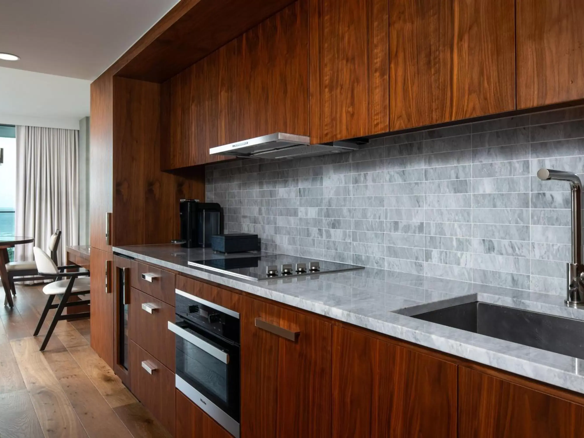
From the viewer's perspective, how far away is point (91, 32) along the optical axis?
2.69 metres

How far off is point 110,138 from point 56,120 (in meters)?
4.99

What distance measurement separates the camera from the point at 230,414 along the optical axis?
1799 mm

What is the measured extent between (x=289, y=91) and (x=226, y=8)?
51 cm

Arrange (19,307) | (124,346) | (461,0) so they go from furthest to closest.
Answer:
(19,307)
(124,346)
(461,0)

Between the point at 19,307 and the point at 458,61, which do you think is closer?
the point at 458,61

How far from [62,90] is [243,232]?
3.89 meters

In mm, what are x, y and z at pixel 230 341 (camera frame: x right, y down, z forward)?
(-246, 490, 1802)

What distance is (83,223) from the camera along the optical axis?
24.4ft

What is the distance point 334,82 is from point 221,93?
990 mm

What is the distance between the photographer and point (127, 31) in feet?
8.73

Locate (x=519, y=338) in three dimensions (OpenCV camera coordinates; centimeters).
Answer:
(71, 37, 139)

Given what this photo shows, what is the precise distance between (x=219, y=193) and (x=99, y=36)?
126 centimetres

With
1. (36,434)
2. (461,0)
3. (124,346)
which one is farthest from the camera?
(124,346)

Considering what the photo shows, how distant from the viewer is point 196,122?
2844 millimetres

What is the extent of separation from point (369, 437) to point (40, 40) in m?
2.93

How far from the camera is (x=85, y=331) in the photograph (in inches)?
173

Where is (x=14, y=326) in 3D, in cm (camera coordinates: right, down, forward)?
(-277, 108, 455)

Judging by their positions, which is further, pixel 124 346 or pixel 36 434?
pixel 124 346

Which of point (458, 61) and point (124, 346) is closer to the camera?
point (458, 61)

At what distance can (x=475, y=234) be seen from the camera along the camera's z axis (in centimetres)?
165

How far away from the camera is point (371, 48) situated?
159cm

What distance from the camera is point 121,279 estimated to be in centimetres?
306
